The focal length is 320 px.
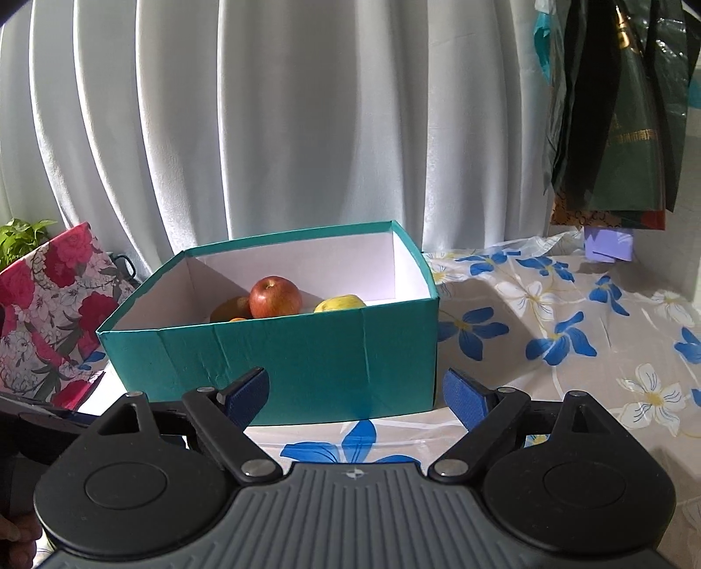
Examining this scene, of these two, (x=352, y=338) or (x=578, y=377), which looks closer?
(x=352, y=338)

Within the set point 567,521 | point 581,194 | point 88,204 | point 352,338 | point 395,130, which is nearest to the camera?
point 567,521

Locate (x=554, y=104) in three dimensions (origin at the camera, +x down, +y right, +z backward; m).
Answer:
(-0.233, 0.245, -0.295)

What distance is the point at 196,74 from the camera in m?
0.403

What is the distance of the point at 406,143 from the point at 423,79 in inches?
4.58

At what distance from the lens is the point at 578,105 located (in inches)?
9.80

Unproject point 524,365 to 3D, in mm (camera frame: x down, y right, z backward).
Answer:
(70, 169, -290)

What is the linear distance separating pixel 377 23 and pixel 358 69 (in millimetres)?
88

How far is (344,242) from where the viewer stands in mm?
400

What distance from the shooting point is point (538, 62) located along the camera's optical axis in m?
0.372

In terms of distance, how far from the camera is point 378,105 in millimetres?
455

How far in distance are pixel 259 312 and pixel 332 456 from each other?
0.646 feet

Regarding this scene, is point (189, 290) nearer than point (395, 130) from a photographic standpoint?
Yes

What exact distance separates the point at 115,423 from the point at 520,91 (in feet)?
2.009

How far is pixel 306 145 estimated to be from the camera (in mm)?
485

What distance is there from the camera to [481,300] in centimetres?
41.0

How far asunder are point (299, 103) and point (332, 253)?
26.1 cm

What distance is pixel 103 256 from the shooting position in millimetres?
460

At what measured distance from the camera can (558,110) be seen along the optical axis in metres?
0.278

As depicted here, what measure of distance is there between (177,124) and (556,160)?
1.836 feet

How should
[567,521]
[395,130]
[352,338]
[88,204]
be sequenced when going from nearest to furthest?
[567,521], [352,338], [395,130], [88,204]

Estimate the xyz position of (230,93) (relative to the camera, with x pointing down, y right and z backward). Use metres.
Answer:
(-0.311, -0.191, -0.409)

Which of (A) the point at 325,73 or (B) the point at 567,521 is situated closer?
(B) the point at 567,521
